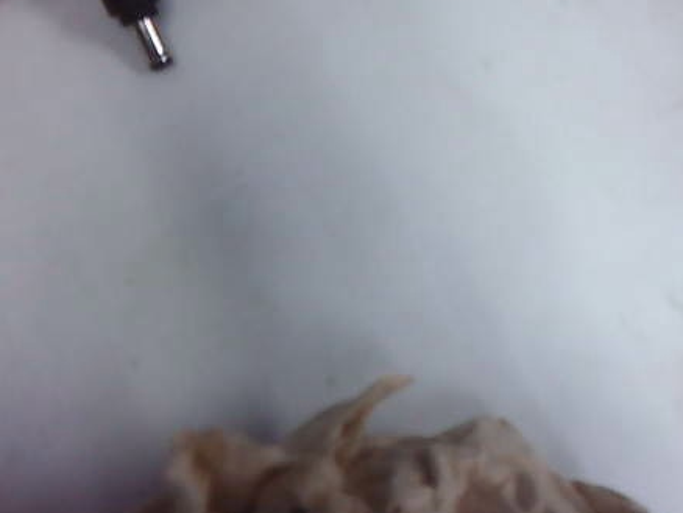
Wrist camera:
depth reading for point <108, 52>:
15.9 cm
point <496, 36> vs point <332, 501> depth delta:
6.6 cm
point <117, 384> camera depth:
14.3 cm
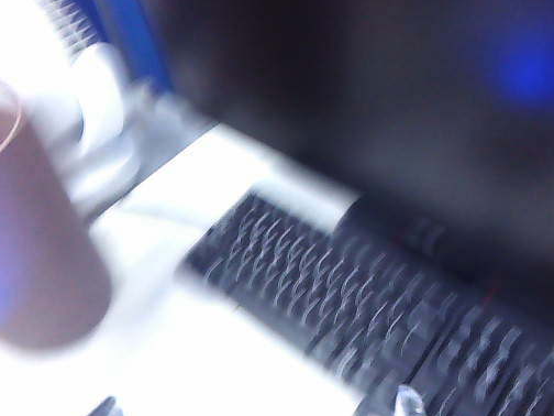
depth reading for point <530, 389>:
44.1 cm
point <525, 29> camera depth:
26.1 cm
